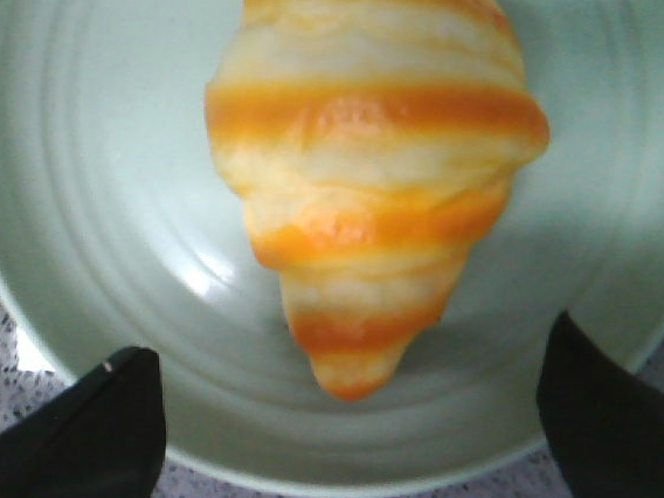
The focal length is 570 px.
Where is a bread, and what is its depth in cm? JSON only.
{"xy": [375, 123], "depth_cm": 11.9}
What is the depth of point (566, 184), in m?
0.165
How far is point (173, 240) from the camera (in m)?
0.169
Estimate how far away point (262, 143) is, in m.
0.129
